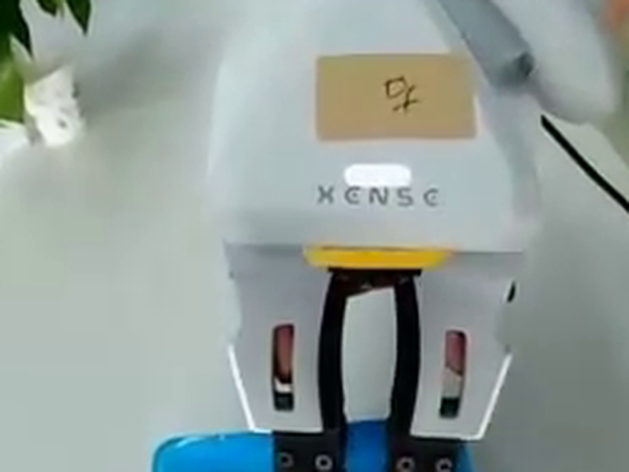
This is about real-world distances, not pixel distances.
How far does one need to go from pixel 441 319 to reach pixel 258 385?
59mm

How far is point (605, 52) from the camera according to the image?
0.251 feet

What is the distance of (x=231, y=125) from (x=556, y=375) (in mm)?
231

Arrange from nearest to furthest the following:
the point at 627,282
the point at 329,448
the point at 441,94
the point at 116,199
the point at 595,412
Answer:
1. the point at 441,94
2. the point at 329,448
3. the point at 595,412
4. the point at 627,282
5. the point at 116,199

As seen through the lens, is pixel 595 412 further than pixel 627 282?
No

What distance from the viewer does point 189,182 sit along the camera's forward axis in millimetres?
408

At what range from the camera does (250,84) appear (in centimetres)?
8.9

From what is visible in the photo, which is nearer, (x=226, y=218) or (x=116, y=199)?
(x=226, y=218)

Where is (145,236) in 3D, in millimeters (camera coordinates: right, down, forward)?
(-123, -1, 364)

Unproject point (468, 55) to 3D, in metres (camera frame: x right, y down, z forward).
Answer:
(0.025, -0.031, 0.081)

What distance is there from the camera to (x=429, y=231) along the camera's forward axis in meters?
0.08

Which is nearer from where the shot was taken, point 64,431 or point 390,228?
point 390,228

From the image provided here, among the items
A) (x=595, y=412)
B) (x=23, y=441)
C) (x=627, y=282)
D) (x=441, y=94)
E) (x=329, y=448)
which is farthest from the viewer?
(x=627, y=282)

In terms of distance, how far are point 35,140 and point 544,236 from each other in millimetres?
510

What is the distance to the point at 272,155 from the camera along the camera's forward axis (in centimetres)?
8.4

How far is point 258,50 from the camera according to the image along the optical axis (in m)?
0.09

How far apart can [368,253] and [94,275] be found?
0.30m

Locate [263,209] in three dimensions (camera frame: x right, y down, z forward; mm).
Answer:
(-9, -5, 86)

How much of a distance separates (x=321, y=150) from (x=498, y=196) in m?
0.03

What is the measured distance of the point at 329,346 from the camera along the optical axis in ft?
0.50

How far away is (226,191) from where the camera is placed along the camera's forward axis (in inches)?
3.47

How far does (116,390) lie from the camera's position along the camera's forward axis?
10.61 inches
